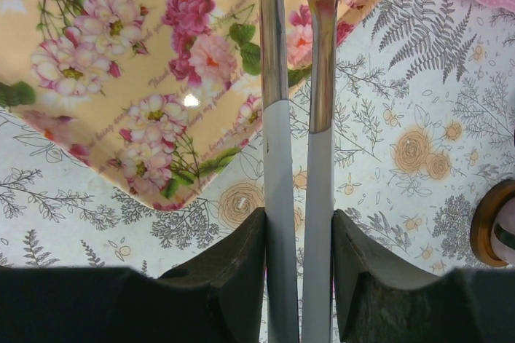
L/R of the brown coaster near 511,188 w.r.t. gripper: right
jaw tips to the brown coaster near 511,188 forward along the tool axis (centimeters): 14.2
